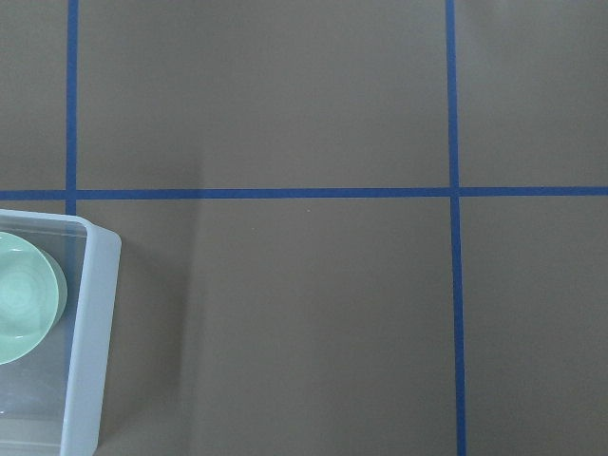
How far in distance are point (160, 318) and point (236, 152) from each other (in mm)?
186

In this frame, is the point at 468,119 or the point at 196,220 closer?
the point at 196,220

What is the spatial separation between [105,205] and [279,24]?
26.1 centimetres

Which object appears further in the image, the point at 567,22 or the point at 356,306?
the point at 567,22

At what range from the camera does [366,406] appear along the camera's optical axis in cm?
46.1

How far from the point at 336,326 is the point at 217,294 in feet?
0.421

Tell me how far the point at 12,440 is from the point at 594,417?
1.986ft

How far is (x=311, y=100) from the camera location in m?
0.468

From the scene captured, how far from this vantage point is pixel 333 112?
46.9 cm

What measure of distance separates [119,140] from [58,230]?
108 mm

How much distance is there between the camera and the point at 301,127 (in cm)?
46.6

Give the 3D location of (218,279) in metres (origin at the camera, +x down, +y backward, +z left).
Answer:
(0.050, -0.453, 0.088)

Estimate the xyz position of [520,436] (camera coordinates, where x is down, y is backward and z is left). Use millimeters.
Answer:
(222, -474, -232)

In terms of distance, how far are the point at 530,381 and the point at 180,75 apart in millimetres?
494

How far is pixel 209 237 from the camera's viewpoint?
1.487 ft

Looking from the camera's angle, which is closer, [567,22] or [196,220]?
[196,220]

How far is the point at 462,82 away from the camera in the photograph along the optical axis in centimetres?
48.3

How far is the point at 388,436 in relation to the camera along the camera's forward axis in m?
0.461

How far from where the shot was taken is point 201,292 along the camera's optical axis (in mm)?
451

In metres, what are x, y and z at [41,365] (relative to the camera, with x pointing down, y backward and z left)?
(0.132, -0.433, 0.259)

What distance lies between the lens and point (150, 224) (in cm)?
44.9
